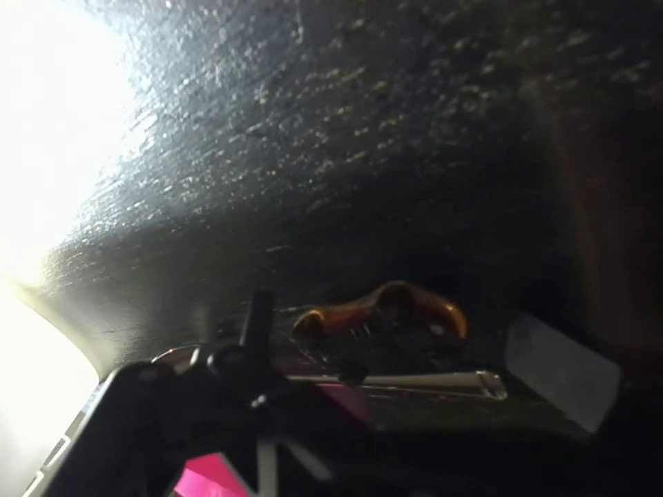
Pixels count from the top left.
Give me the range from the camera to the spot at x=72, y=105. 18.0 cm.
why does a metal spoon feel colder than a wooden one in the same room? metal conducts heat away from your hand faster than wood does.
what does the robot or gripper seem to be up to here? maybe reaching for small items, hard to tell
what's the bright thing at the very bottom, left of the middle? a flat pink piece of something
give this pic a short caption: close-up of small items on a shiny dark surface
Given the spot at x=520, y=266 and the point located at x=436, y=382, return the one closer to the camera. The spot at x=520, y=266.
So how far is the spot at x=50, y=287 from the spot at x=273, y=215? 23.1 cm.
